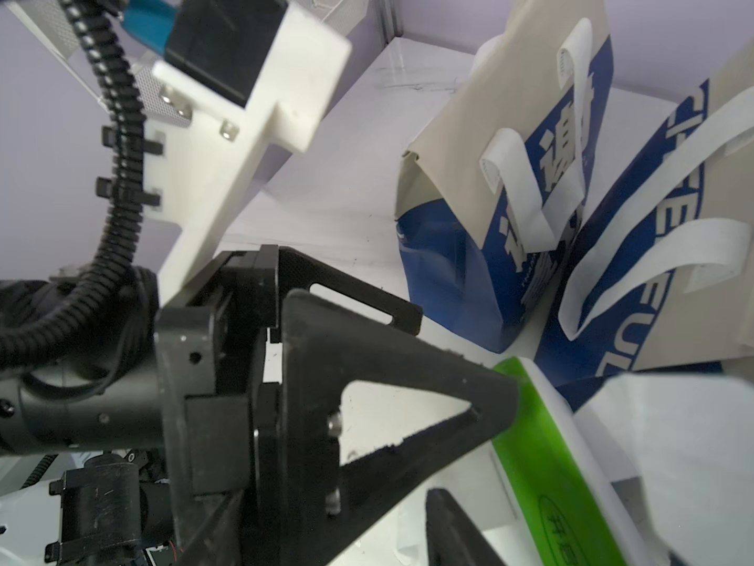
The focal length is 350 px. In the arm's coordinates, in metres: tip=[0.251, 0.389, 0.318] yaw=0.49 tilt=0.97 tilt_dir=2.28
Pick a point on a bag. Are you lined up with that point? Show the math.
Bag: at (492, 174)
Where the gripper would land if lowered straight down: (336, 509)
Gap right in the image ≈ 0.078 m
Gap up in the image ≈ 0.177 m
Image right, in the arm's axes = (cos(yaw), sin(yaw)) = (cos(0.49), sin(0.49)) = (0.882, 0.471)
Image up, in the arm's axes = (-sin(yaw), cos(yaw)) = (-0.471, 0.882)
Move = gap right * image right + gap up * image up = 0.078 * (0.882, 0.471) + 0.177 * (-0.471, 0.882) = (-0.015, 0.193) m
Goal = tip + move = (0.251, 0.389) + (-0.015, 0.193) = (0.236, 0.582) m
Length of the move = sqrt((-0.015)^2 + 0.193^2) = 0.194 m
Lined up (within 0.02 m)? 0.194 >= 0.02, so no
